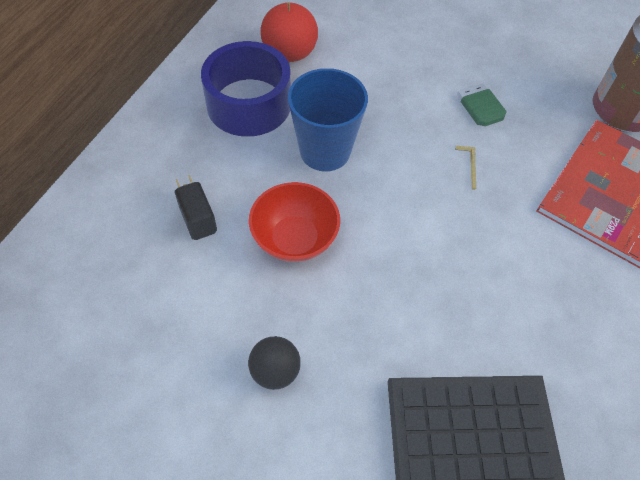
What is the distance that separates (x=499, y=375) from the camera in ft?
1.763

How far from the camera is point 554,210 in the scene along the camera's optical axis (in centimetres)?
61.7

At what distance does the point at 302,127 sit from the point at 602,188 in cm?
31.0

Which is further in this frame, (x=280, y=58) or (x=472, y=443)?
(x=280, y=58)

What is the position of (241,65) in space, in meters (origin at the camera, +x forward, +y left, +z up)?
(0.692, 0.087, 0.193)

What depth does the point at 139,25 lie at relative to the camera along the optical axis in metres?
0.926

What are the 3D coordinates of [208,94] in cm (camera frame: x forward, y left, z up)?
(63.9, 11.4, 14.9)

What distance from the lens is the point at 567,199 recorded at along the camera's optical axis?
0.624 meters

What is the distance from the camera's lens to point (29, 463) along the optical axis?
490 mm

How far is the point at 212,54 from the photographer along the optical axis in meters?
0.663

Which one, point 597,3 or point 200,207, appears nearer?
point 200,207

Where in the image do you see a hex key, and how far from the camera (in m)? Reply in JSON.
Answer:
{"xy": [472, 163], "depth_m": 0.651}

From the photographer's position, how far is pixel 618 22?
0.779 m

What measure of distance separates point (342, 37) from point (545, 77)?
243mm

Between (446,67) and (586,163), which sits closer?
(586,163)

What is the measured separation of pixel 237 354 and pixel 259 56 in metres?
0.330

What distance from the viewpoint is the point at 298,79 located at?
0.602 metres

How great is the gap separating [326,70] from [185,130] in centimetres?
16.9
